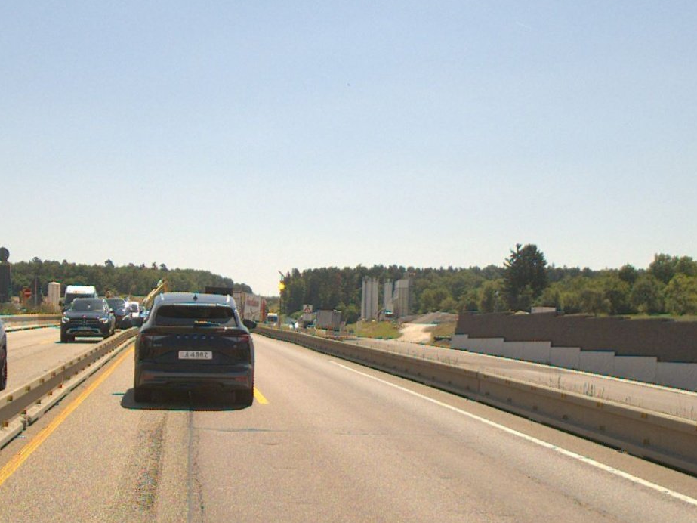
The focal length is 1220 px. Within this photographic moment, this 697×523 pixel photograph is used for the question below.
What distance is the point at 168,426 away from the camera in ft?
47.9

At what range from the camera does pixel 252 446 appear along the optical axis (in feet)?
42.6

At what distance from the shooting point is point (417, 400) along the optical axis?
20982 millimetres

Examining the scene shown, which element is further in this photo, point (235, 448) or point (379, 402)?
point (379, 402)

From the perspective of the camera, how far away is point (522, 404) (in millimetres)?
19411

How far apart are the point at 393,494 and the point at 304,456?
2428 mm

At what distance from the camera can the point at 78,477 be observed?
33.8ft

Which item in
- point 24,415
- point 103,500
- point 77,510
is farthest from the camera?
point 24,415

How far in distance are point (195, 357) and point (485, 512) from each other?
8281mm

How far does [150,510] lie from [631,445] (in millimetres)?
7489

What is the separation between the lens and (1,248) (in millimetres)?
66458

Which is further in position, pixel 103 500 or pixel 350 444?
pixel 350 444

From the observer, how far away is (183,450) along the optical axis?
12382 mm

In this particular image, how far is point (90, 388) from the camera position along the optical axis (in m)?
20.2

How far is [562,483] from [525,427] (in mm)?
5744

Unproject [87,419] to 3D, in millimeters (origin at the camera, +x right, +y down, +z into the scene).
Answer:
(-3329, 1927, 15310)

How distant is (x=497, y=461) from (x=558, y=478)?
44.4 inches

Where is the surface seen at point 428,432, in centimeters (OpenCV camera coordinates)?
(97, 200, 1512)

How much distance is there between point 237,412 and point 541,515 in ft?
26.8

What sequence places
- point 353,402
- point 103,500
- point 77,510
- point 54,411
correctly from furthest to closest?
1. point 353,402
2. point 54,411
3. point 103,500
4. point 77,510

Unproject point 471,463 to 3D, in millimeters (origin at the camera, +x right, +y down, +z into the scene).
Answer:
(1200, 1894, 12161)

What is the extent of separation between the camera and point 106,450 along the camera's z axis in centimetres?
1228

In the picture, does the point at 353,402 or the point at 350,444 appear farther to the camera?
the point at 353,402
